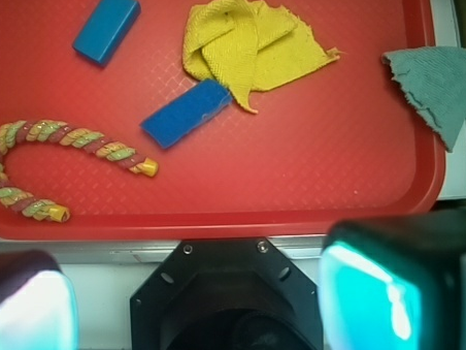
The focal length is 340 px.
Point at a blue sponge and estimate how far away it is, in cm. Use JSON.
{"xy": [186, 114], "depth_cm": 26.9}
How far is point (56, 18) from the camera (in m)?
0.290
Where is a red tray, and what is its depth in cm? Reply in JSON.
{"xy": [339, 178], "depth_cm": 28.7}
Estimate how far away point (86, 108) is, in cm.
28.4
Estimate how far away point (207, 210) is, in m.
0.281
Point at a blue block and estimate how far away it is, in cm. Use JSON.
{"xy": [107, 24], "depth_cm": 27.7}
